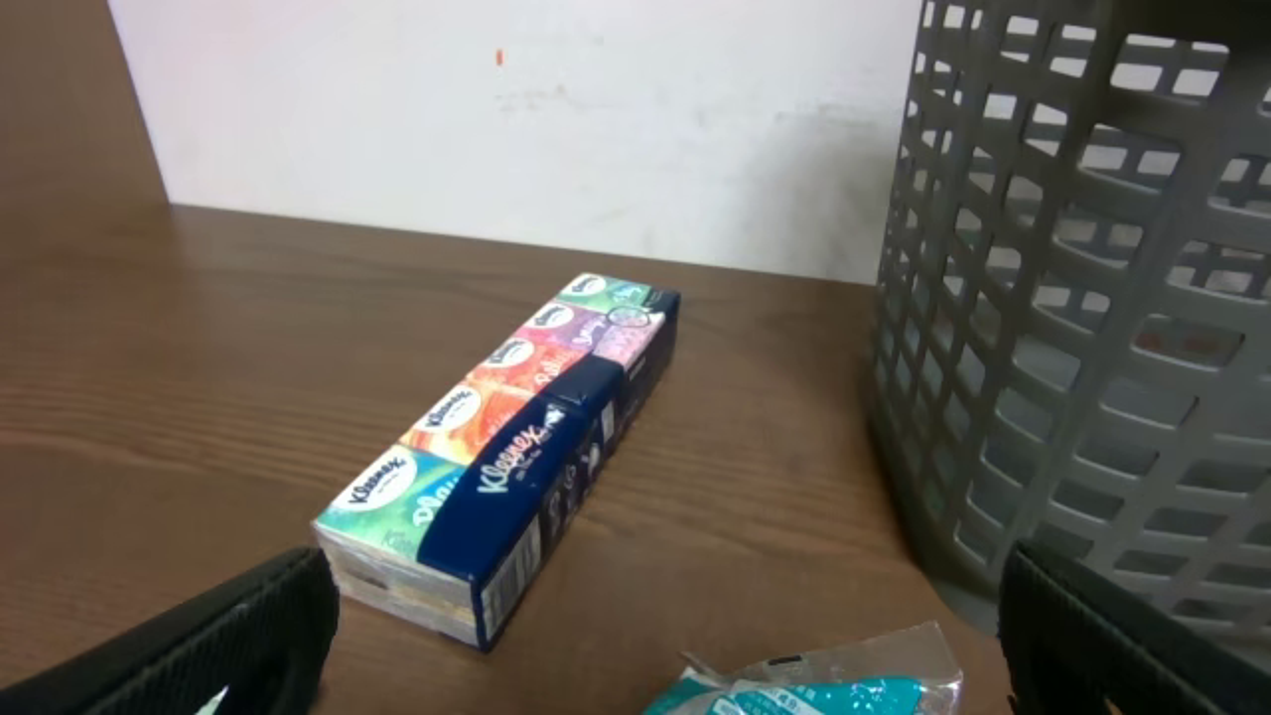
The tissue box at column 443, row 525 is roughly 85 millimetres across.
